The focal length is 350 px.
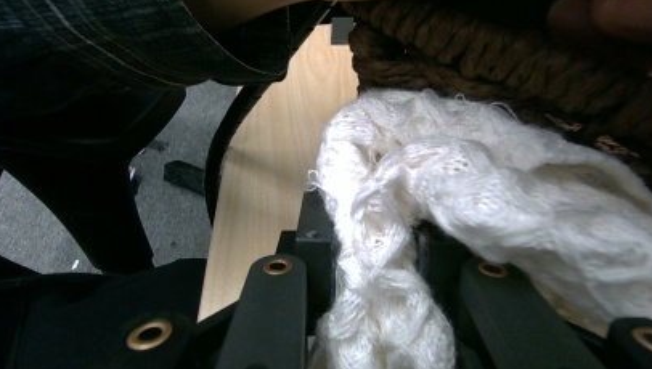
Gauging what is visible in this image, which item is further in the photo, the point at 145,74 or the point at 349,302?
the point at 145,74

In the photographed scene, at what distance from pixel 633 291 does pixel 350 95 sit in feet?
0.691

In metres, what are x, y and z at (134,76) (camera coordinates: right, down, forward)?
(-0.063, -0.036, 0.115)

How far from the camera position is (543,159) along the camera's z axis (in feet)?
0.231

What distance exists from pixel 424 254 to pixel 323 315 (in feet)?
0.086

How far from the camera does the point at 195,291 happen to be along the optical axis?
236 millimetres

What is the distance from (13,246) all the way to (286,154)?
1.012m

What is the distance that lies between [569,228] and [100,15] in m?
0.121

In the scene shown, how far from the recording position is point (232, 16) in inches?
4.23

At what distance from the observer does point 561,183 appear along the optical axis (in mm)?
70

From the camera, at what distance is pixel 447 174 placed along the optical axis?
7.2cm

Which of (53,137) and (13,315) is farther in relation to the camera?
(13,315)

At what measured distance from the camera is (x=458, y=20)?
84 millimetres

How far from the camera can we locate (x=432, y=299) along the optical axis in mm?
73

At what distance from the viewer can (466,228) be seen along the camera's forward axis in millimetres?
69

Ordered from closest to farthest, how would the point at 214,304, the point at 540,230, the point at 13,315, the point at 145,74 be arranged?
the point at 540,230
the point at 145,74
the point at 214,304
the point at 13,315

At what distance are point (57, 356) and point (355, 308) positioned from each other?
0.669ft

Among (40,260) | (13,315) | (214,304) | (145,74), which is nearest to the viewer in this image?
(145,74)

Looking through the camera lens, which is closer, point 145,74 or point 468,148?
point 468,148

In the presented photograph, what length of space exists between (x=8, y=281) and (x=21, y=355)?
0.189 feet

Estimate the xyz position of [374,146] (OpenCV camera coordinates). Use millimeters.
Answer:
(12, -9, 84)

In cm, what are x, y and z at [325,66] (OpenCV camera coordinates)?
(-0.1, -9.3, 27.5)

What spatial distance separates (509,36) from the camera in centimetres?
8.0
